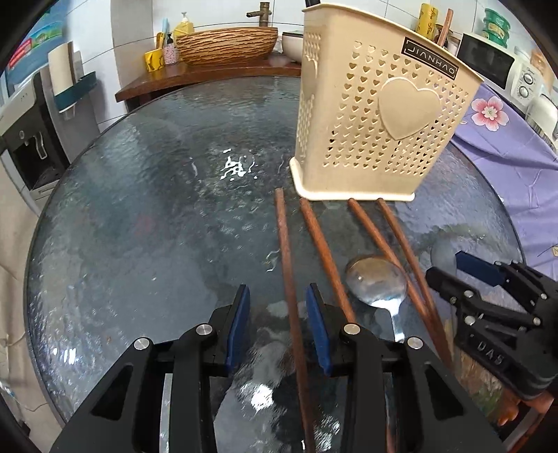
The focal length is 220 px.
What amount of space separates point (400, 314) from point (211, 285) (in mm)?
138

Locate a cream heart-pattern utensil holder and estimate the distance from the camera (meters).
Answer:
(376, 115), 0.118 meters

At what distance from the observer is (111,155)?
0.22m

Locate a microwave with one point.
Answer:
(488, 62)

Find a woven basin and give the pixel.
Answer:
[223,45]

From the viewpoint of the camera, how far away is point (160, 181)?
0.19 metres

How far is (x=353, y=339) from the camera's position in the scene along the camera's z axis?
0.07 meters

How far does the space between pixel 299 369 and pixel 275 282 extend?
60 mm

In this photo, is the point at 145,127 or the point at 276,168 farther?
the point at 145,127

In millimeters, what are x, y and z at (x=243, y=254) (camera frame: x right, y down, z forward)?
(-26, 15, 153)

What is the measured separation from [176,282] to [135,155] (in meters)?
0.20

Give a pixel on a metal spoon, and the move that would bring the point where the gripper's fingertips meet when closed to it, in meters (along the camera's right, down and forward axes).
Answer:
[378,278], offset (0.071, -0.003, 0.006)

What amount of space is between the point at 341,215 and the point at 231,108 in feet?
0.85

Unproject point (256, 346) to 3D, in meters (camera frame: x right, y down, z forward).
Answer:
(-0.014, 0.069, 0.117)

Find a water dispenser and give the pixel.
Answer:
(27, 139)

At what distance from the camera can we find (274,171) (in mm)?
207

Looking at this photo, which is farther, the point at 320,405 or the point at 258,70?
the point at 258,70

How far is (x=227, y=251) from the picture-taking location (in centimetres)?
15.3

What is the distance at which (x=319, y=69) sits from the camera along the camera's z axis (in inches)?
3.84

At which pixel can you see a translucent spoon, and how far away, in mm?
[441,251], 166 mm

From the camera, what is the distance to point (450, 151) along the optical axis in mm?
311

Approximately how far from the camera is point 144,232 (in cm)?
15.7

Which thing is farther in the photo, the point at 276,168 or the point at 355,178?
the point at 276,168
